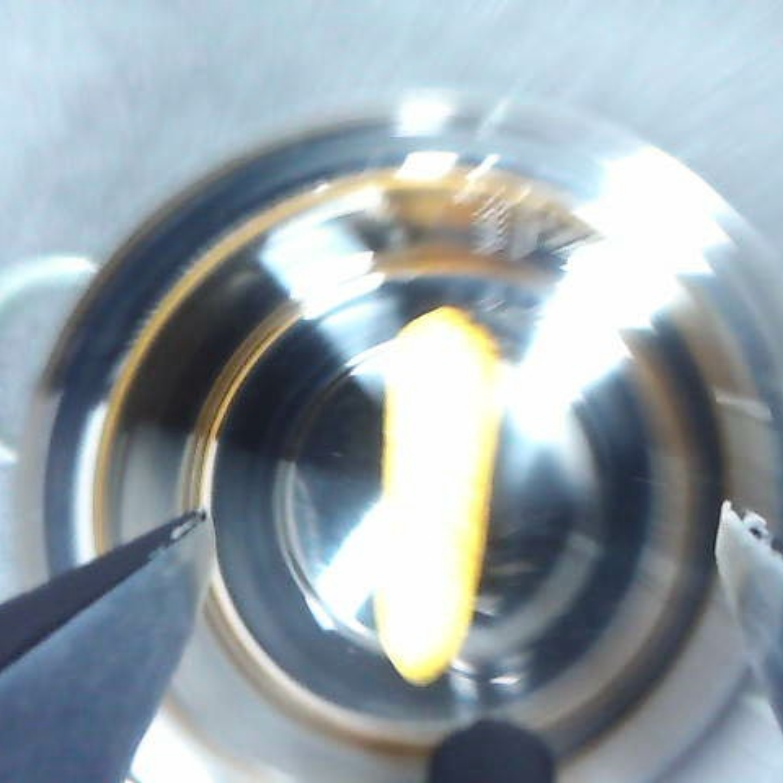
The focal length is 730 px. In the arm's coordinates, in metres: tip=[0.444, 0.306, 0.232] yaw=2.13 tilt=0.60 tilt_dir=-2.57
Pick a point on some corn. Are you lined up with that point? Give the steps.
Corn: pixel (436, 490)
Spot straight below the gripper: (480, 546)
Offset right in the image ≈ -0.016 m
Offset up in the image ≈ 0.018 m
Image right, in the arm's axes = (cos(yaw), sin(yaw)) = (cos(2.13), sin(2.13)) = (-0.531, 0.848)
Image up, in the arm's axes = (-sin(yaw), cos(yaw)) = (-0.848, -0.531)
Move = offset right × image right + offset up × image up = -0.016 × (-0.531, 0.848) + 0.018 × (-0.848, -0.531) = (-0.007, -0.023) m
New position = tip + move = (0.444, 0.306) + (-0.007, -0.023) = (0.437, 0.283) m
Distance to move = √((-0.007)² + (-0.023)²) = 0.024 m
Lined up (within 0.02 m)? 0.024 ≥ 0.02, so no
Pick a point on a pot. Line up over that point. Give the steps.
Pot: pixel (575, 433)
Spot straight below the gripper: (480, 546)
Offset right in the image ≈ 0.040 m
Offset up in the image ≈ 0.048 m
Image right, in the arm's axes = (cos(yaw), sin(yaw)) = (cos(2.13), sin(2.13)) = (-0.531, 0.848)
Image up, in the arm's axes = (-sin(yaw), cos(yaw)) = (-0.848, -0.531)
Move = offset right × image right + offset up × image up = 0.040 × (-0.531, 0.848) + 0.048 × (-0.848, -0.531) = (-0.062, 0.008) m
New position = tip + move = (0.444, 0.306) + (-0.062, 0.008) = (0.382, 0.314) m
Distance to move = √((-0.062)² + 0.008²) = 0.063 m
Already lined up (within 0.02 m)? 0.063 ≥ 0.02, so no
